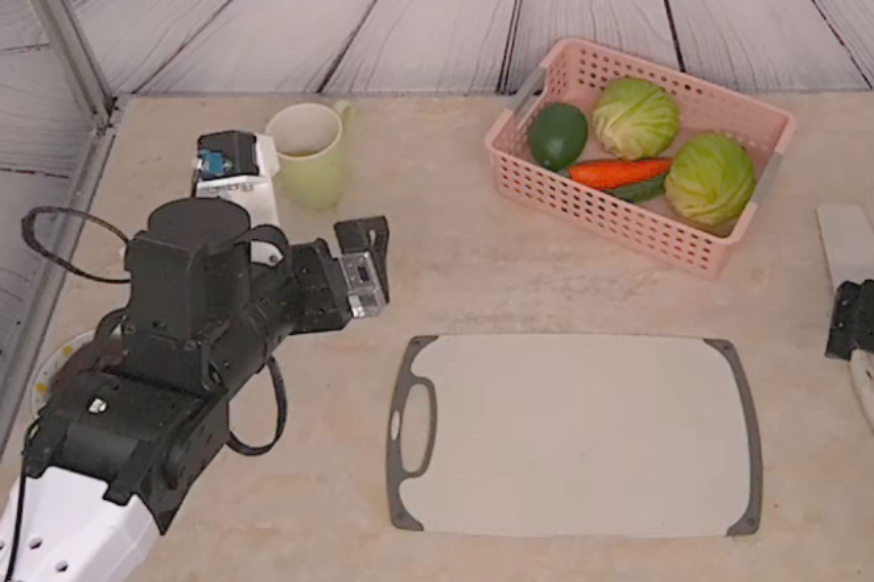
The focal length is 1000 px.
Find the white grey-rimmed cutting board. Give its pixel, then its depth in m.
(598, 434), 0.952 m
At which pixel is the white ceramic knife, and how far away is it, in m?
(853, 255), 1.082 m
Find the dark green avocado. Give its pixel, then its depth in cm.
(556, 137), 114.9 cm
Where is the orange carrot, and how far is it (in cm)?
(597, 176), 112.8 cm
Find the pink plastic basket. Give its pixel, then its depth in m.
(569, 73), 1.216 m
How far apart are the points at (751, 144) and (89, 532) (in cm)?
85.4
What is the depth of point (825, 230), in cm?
111.3
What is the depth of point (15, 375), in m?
1.053
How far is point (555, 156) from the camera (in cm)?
113.0
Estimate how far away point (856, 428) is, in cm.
94.8
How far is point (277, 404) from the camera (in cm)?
65.8
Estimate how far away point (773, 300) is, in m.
1.049
